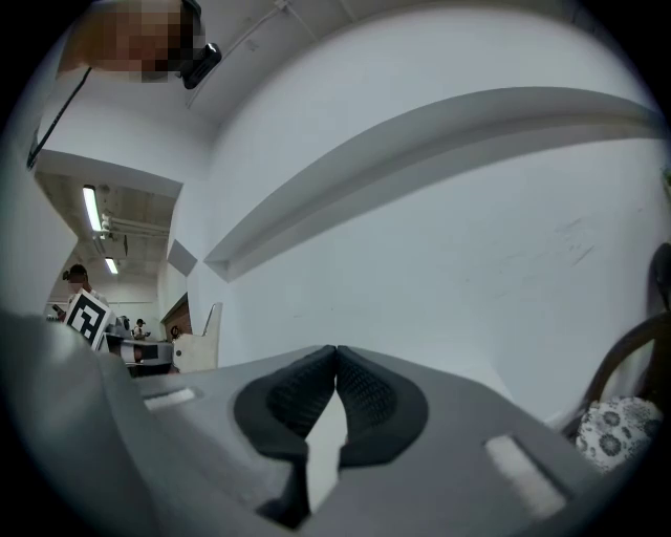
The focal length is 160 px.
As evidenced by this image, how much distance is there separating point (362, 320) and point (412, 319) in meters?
0.159

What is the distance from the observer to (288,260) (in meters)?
0.677

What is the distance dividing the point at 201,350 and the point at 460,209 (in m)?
0.683

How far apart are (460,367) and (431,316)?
0.188 m

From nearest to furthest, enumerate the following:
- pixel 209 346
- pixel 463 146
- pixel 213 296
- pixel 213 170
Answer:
pixel 209 346
pixel 463 146
pixel 213 296
pixel 213 170

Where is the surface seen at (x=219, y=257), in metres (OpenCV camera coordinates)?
(-0.744, -0.060, 0.870)

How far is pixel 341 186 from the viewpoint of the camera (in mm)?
574

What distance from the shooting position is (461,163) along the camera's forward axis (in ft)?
1.232

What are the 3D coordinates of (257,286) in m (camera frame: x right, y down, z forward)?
(-0.418, 0.105, 0.777)

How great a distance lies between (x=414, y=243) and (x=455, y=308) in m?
0.222

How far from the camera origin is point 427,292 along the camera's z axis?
1.368ft

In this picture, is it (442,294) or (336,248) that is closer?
(442,294)

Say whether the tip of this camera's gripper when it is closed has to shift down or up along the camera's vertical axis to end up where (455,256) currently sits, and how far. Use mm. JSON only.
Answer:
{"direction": "up", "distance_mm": 83}

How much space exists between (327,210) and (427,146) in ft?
1.430

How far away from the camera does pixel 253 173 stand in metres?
0.591

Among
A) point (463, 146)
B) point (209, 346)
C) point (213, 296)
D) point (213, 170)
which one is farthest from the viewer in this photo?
point (213, 170)

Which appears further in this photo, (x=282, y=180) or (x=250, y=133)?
(x=250, y=133)

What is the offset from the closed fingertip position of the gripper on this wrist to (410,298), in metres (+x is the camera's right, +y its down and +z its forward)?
(0.223, 0.040, 0.331)

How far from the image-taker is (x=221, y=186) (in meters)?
0.769

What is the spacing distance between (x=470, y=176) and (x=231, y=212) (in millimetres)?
966

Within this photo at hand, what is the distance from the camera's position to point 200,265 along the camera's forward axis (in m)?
0.821

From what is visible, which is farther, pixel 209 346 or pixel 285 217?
pixel 285 217

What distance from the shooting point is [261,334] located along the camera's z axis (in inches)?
29.30

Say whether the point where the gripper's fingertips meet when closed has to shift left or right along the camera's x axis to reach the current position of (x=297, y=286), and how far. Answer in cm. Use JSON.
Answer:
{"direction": "left", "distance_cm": 15.8}

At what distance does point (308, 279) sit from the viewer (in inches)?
24.30

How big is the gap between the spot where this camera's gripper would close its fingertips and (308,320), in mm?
533

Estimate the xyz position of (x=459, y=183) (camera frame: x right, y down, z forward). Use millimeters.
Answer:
(378, -259, 382)
